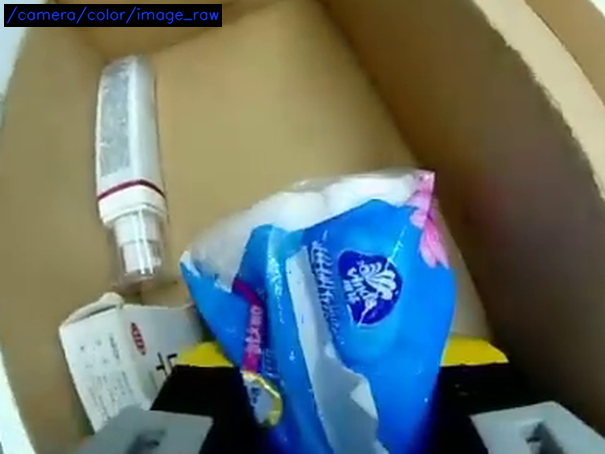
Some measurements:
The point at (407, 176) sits 9.5 centimeters from the camera.
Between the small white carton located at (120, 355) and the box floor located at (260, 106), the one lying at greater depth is the box floor.
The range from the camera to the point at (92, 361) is 7.7 centimeters.
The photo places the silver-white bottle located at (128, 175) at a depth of 12.7 centimeters.
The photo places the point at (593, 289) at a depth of 5.8 centimeters.
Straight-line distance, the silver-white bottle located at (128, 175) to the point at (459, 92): 13.3 centimeters.
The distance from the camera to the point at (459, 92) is 8.9 centimeters.
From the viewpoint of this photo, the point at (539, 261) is 8.0 centimeters away.
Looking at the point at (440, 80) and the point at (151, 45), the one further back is the point at (151, 45).
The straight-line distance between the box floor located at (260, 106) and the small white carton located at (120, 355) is 13.0 centimeters.
